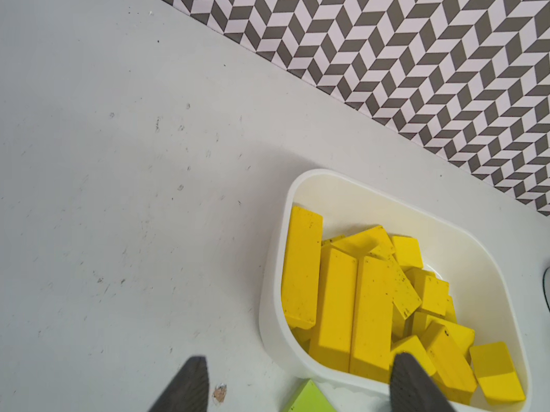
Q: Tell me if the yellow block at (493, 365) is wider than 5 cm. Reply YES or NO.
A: NO
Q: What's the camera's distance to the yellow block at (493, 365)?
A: Around 30.0 cm.
